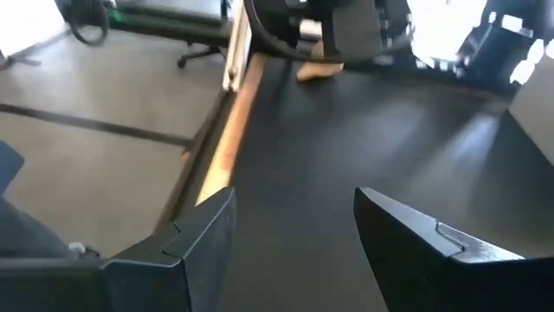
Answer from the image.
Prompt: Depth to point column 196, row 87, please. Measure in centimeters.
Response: 202.0 cm from the camera.

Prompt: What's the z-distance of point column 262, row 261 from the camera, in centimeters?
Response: Around 19.0 cm.

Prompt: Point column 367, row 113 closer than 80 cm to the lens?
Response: yep

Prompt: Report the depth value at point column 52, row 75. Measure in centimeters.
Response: Its depth is about 191.9 cm.

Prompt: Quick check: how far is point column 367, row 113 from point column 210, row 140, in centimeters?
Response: Best guess: 20.1 cm.

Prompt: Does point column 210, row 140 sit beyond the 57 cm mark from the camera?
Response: nope

